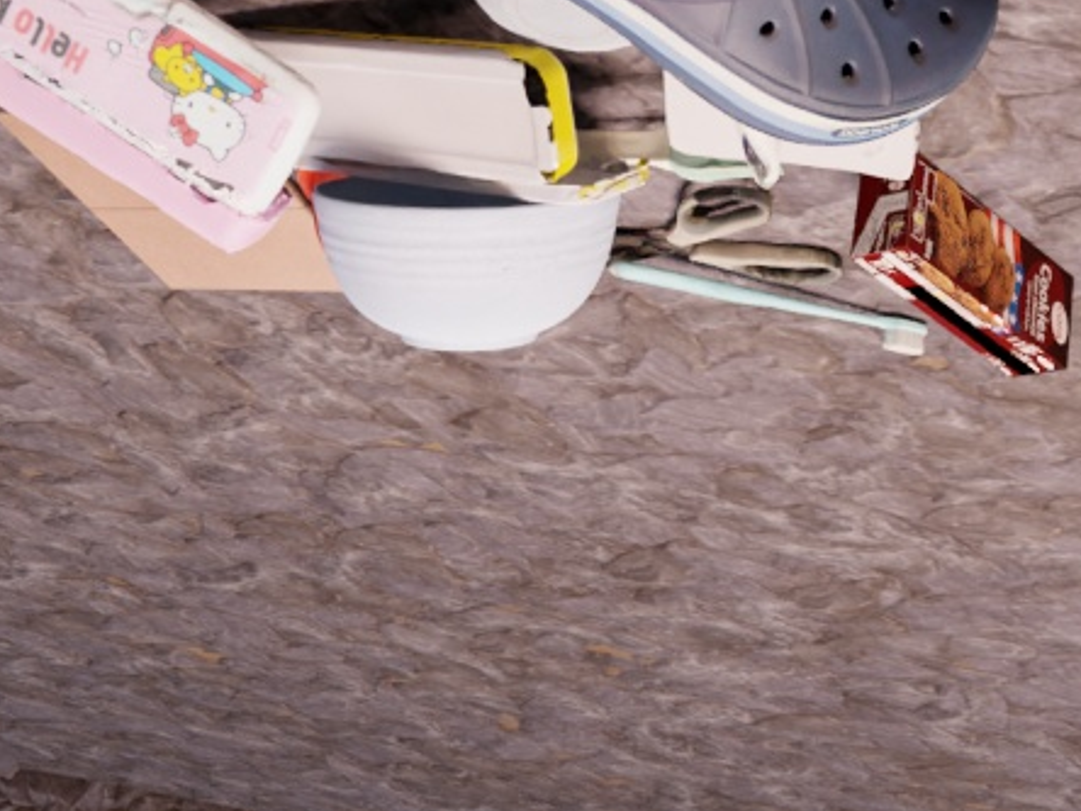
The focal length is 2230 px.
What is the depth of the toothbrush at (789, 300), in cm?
119.9
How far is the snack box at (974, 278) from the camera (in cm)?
109.2
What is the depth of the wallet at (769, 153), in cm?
100.2
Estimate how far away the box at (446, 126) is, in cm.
105.5
